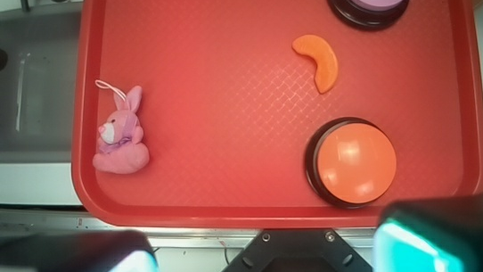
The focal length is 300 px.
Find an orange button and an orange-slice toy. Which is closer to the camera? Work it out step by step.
Orange button: at (356, 160), depth ≈ 25.5 cm
Orange-slice toy: at (318, 61), depth ≈ 28.4 cm
Comparison: 25.5 < 28.4
Answer: orange button
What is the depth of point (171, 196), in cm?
28.4
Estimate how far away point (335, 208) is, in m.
0.282
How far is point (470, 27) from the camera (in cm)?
28.5
